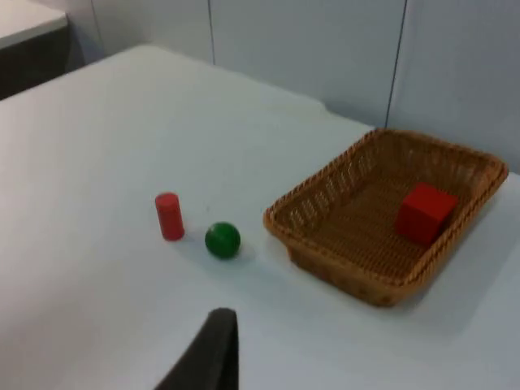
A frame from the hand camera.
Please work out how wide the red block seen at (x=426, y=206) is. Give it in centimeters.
4.8 cm or so.
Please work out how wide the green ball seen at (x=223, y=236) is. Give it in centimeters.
4.2 cm or so.
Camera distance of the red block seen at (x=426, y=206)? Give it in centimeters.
57.1 cm, roughly.
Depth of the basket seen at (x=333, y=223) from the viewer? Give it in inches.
Somewhere near 25.0 in.
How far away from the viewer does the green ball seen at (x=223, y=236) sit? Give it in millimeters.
Looks like 583 mm.
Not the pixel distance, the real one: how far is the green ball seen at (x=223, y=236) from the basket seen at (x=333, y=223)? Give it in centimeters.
About 14.8 cm.
